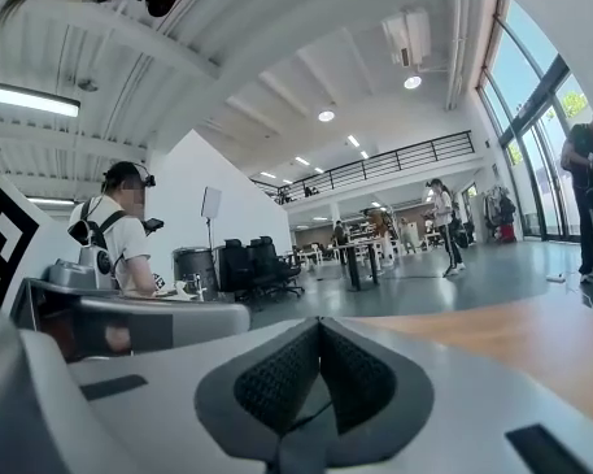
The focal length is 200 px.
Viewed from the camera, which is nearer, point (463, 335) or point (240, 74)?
point (463, 335)

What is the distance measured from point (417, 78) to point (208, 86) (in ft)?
17.824

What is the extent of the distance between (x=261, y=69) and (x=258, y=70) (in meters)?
0.027

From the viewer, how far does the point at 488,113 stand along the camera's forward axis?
3.099 m

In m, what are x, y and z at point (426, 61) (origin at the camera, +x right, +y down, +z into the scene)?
(3.329, -4.682, 3.366)

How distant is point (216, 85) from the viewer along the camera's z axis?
1.524m

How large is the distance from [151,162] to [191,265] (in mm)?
1589

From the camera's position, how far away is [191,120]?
193.0 cm

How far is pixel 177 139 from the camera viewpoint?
7.330 ft

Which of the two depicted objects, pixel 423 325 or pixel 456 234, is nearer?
pixel 423 325

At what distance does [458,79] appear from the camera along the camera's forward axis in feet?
10.665

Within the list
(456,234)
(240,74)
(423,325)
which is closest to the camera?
(423,325)

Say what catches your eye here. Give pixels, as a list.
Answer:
- table (576, 356)

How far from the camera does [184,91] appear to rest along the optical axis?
1.658m

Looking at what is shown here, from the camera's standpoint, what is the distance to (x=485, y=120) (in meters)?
3.191

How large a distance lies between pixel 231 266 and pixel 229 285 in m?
0.319

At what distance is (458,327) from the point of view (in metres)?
0.513

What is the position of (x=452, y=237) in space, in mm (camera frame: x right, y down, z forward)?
(2445, 29, 2532)
